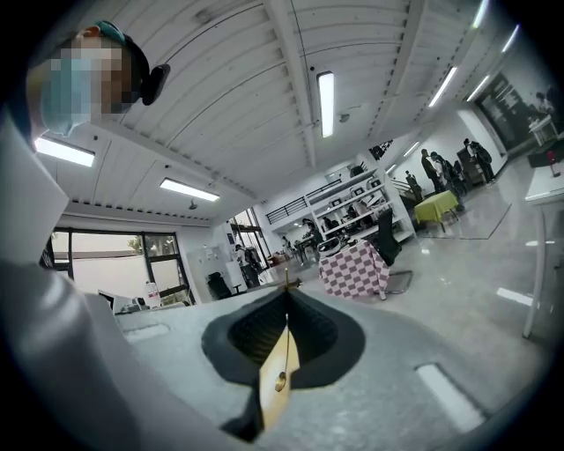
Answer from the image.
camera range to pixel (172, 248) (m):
3.10
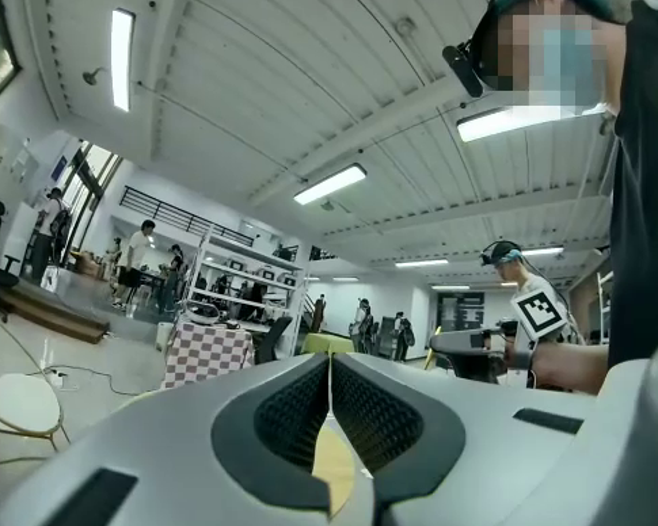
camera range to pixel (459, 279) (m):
4.98
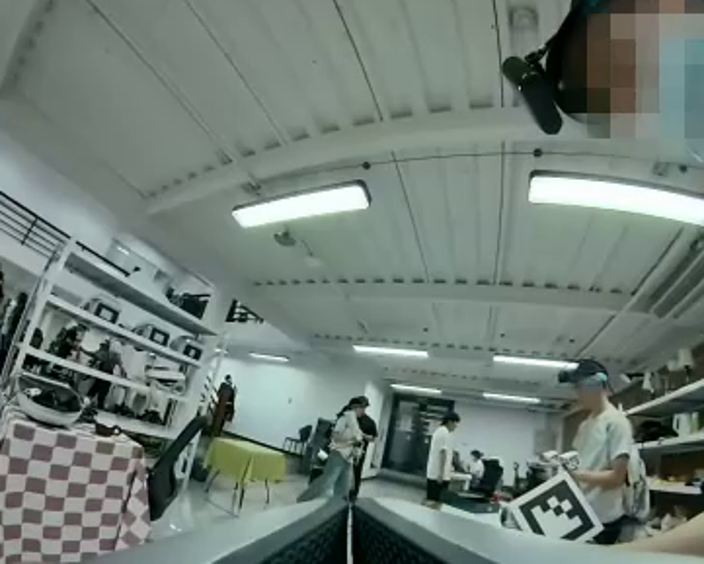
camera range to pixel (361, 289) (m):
3.86
